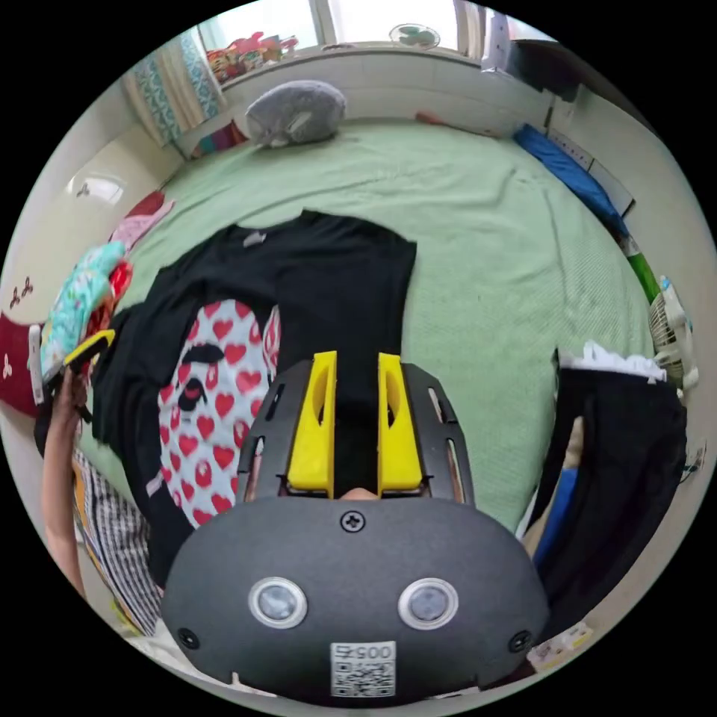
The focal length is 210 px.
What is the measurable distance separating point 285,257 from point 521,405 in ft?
1.226

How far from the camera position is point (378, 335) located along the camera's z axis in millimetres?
231

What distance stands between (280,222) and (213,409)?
334mm

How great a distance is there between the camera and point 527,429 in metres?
0.184

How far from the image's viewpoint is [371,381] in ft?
0.706

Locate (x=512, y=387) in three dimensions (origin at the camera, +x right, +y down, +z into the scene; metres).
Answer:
(0.174, 0.028, 0.198)

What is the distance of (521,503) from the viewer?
16.3cm

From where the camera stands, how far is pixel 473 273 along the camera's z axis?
247mm

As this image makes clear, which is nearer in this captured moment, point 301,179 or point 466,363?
point 466,363

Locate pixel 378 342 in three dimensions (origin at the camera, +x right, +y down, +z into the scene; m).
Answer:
(0.020, -0.022, 0.228)

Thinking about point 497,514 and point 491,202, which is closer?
point 497,514

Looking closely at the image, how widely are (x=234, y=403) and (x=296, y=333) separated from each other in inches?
4.72

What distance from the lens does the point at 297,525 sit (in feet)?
0.140

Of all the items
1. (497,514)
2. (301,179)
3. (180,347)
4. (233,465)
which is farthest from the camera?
(301,179)

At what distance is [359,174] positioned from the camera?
0.364 metres

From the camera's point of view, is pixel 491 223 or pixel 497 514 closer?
pixel 497 514

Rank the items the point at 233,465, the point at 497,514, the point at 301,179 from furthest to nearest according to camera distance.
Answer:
the point at 301,179
the point at 233,465
the point at 497,514

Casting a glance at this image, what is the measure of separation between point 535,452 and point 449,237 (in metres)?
0.319

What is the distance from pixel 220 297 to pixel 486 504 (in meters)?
0.456

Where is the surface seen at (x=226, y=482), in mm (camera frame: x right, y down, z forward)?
(-171, 154, 208)

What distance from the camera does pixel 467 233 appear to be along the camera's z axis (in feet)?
0.892

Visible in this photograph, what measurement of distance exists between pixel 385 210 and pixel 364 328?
0.234 metres

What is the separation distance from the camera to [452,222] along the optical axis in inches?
11.11
